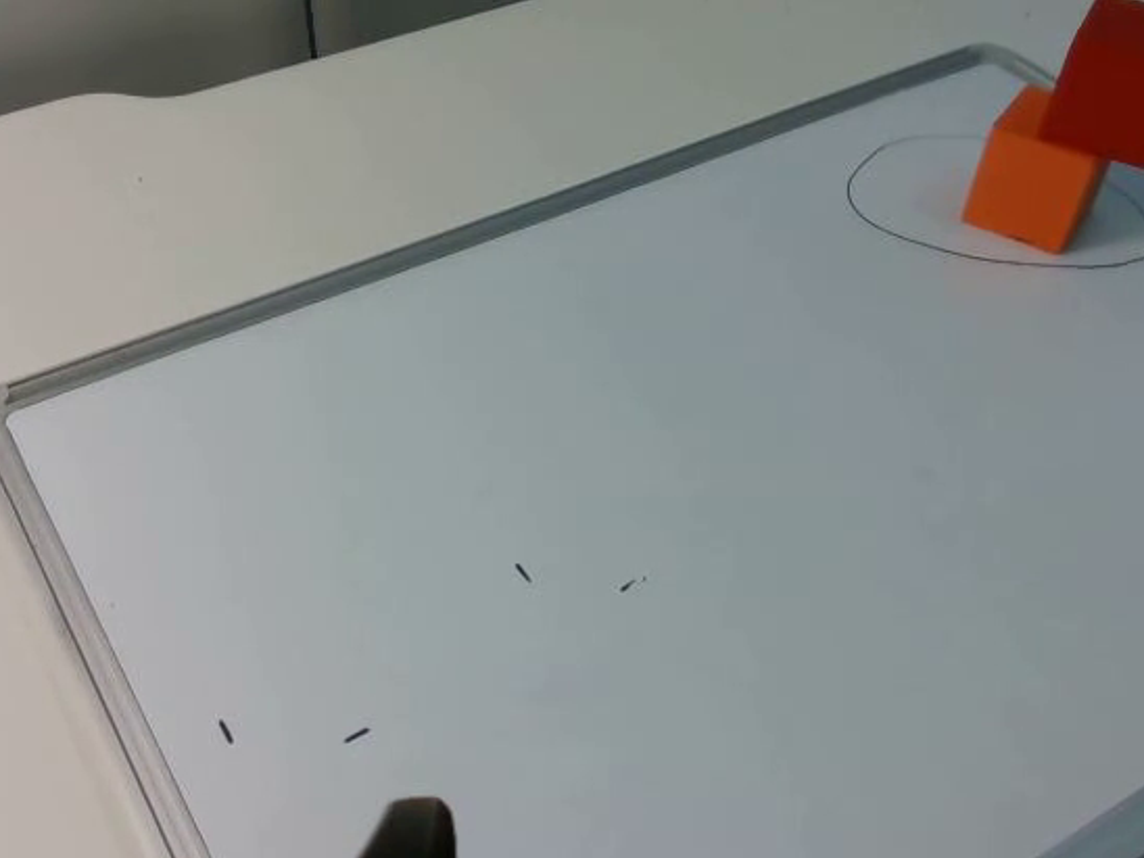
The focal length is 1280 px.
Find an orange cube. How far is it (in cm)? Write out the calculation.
Pixel: (1036, 184)
Endpoints: (986, 148), (1097, 192)
Apparent size = √((1097 - 986)² + (192 - 148)²) = 119 px
Actual size ≈ 5.3 cm
Depth = focal length × actual size / apparent size = 1280 × 5.3 / 119 = 57.0 cm
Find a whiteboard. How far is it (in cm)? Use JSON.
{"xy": [692, 518], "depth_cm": 50.2}
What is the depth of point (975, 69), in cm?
72.8
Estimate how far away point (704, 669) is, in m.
0.456
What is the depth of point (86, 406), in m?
0.546
